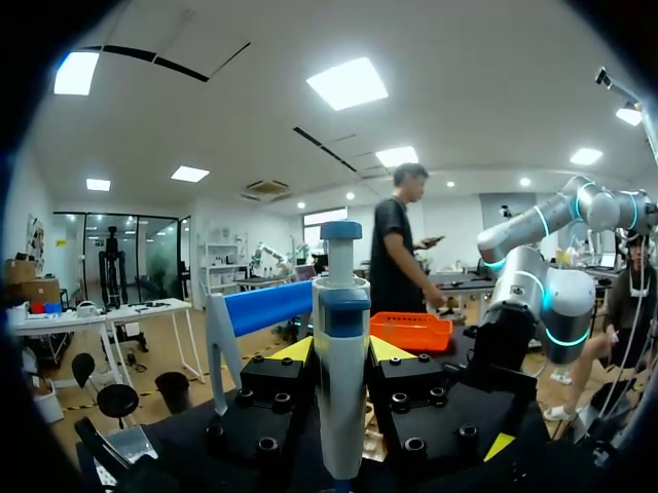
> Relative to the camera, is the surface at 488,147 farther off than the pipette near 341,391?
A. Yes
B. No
A
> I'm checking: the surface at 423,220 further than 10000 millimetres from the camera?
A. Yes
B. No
B
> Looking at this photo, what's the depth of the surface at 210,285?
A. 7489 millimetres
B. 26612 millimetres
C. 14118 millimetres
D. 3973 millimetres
D
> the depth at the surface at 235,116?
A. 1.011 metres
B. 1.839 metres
B
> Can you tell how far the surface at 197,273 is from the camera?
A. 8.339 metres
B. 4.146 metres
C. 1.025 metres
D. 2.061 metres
B
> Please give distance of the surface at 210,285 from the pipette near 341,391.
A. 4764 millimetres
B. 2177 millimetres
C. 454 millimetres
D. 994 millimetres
A
